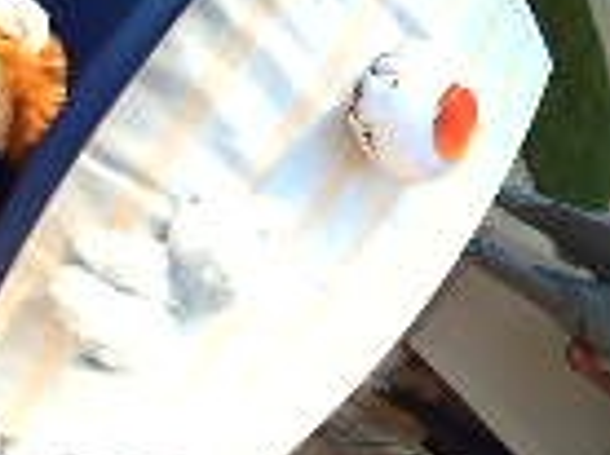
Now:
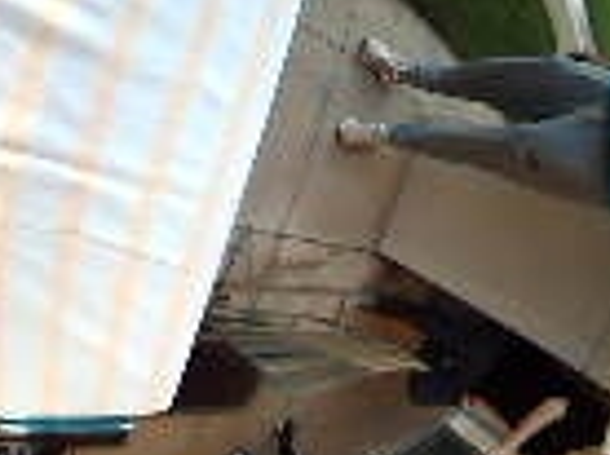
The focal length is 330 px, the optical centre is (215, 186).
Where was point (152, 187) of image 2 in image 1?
[361, 314]
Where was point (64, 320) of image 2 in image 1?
[237, 405]
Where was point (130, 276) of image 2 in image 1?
[308, 378]
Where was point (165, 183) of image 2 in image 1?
[371, 312]
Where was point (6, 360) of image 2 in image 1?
[161, 428]
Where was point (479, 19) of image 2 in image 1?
[561, 146]
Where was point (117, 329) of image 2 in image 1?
[271, 415]
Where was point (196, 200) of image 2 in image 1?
[382, 327]
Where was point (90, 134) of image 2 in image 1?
[343, 265]
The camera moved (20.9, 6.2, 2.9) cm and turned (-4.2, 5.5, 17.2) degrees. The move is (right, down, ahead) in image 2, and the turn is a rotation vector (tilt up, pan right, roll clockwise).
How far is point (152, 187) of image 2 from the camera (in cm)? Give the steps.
Match in image 1: (361, 314)
Lens distortion: too large to triangulate
Depth by eye ≈ 30.7 cm
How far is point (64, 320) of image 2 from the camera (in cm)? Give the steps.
Match in image 1: (237, 405)
Lens distortion: too large to triangulate
Depth by eye ≈ 30.2 cm
